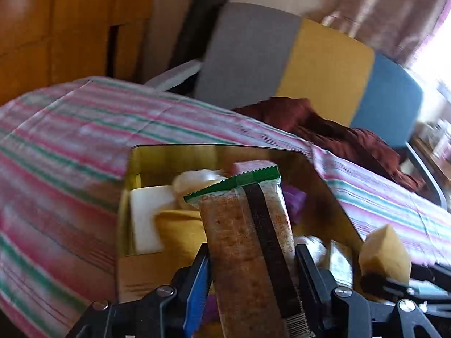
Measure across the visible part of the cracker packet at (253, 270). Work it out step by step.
Physical size ≈ 4.1 cm
Edge pixels: (212, 280), (294, 261)
Apparent size = √((294 − 212)² + (280 − 261)²) = 84 px
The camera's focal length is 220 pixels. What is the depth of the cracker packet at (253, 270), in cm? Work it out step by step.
Distance = focal length × physical size / apparent size = 220 × 4.1 / 84 = 10.7 cm
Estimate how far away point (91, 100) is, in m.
0.424
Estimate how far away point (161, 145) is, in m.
0.293
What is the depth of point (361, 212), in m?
0.398
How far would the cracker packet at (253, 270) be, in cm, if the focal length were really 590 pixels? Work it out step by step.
Distance = focal length × physical size / apparent size = 590 × 4.1 / 84 = 28.8 cm
